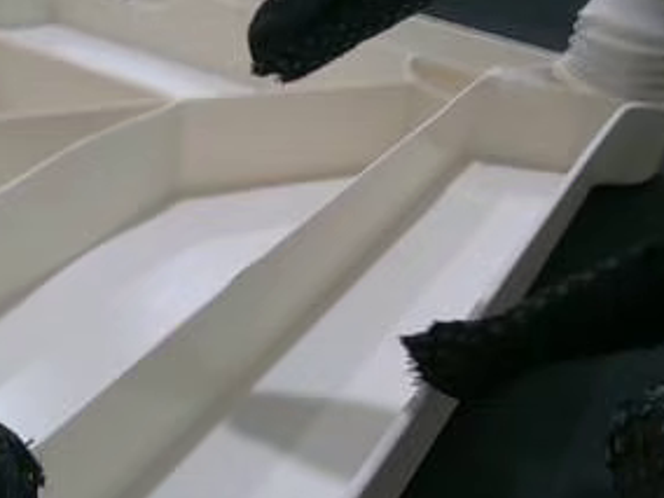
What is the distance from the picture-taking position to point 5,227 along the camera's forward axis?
0.761 feet

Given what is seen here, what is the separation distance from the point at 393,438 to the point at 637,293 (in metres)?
0.06

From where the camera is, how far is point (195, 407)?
0.20m

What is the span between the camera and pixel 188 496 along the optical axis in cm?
18.1

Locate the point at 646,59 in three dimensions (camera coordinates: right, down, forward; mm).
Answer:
(116, -69, 374)

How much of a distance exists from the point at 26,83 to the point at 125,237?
0.09 m

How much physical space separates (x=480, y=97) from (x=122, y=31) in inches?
6.97

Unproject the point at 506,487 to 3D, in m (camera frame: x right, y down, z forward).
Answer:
(0.042, 0.058, 0.229)

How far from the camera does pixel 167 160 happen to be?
0.31m

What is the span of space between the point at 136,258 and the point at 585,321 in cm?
13.5

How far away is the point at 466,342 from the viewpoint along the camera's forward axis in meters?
0.21

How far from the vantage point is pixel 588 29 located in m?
0.38

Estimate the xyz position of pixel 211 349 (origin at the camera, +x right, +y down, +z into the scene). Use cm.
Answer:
(-2.7, 2.2, 20.7)

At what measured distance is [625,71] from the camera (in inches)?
14.80

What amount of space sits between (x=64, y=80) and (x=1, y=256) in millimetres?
119

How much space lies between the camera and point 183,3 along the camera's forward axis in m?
0.43

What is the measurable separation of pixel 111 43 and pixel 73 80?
4.90 inches

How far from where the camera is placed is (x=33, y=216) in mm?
242
